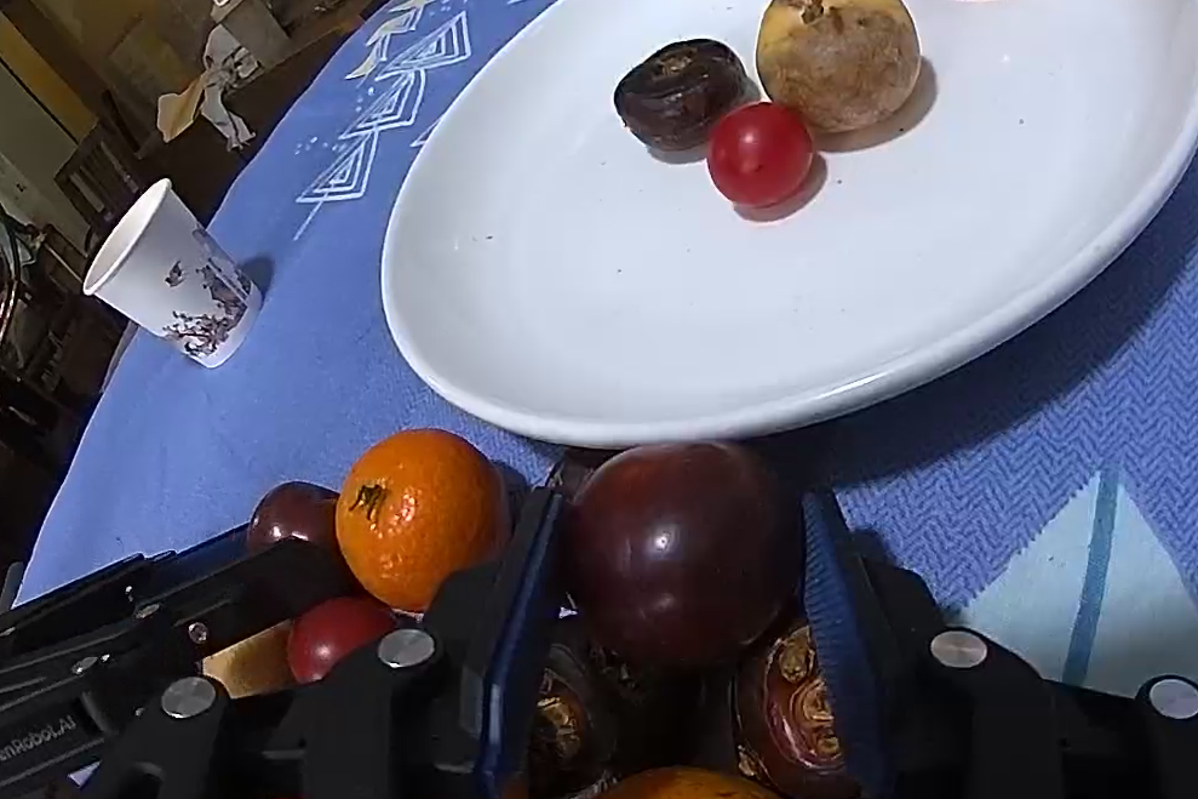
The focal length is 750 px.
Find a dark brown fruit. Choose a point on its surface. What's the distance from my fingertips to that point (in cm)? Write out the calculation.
Where the fingertips would meet: at (691, 525), depth ≈ 12.9 cm
Dark brown fruit: at (681, 92), depth ≈ 21.5 cm
Forward = object depth − fingertip depth = 21.5 − 12.9 = 8.6 cm
Right of the fingertips ≈ -0.2 cm
Down from the fingertips ≈ -10.4 cm
Straight-line distance = √(forward² + right² + down²) = √(8.6² + (-0.2)² + (-10.4)²) = 13.5 cm
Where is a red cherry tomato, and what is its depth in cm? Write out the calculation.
Position in the image: (761, 152)
Opposite edges: (736, 107), (786, 206)
Span in pixels = √((786 − 736)² + (206 − 107)²) = 111 px
Actual span ≈ 2.8 cm
Distance = focal length × actual span / span in pixels = 750 × 2.8 / 111 = 18.9 cm
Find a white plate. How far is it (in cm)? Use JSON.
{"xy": [611, 307], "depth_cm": 20.2}
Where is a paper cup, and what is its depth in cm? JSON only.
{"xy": [178, 280], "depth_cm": 30.1}
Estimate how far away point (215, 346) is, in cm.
32.8
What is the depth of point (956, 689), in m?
0.070
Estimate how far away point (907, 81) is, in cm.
18.2
